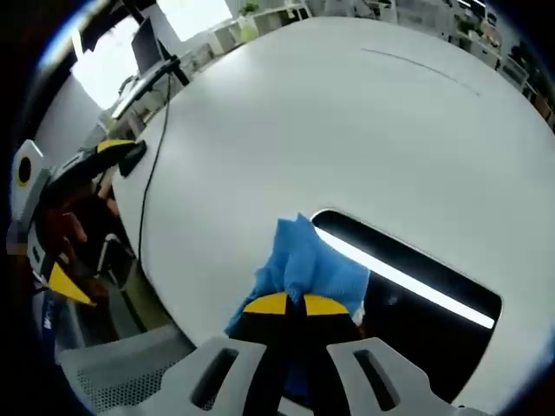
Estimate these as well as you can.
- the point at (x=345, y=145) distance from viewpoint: 17.4 cm.
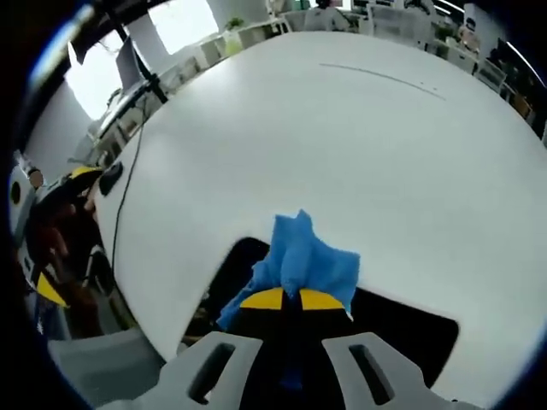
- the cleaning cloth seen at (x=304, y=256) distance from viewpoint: 11.5 cm.
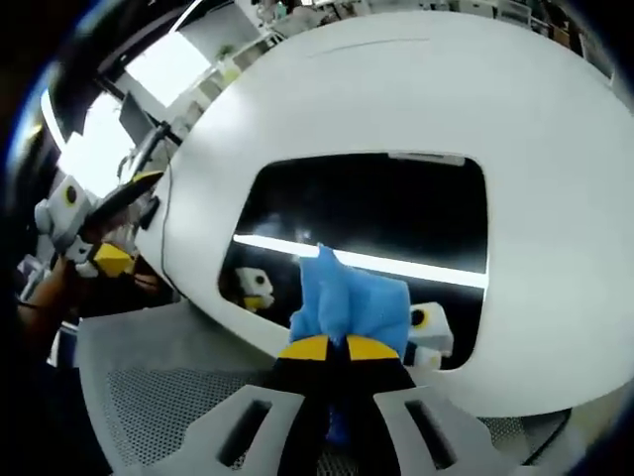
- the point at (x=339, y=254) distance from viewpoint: 15.1 cm.
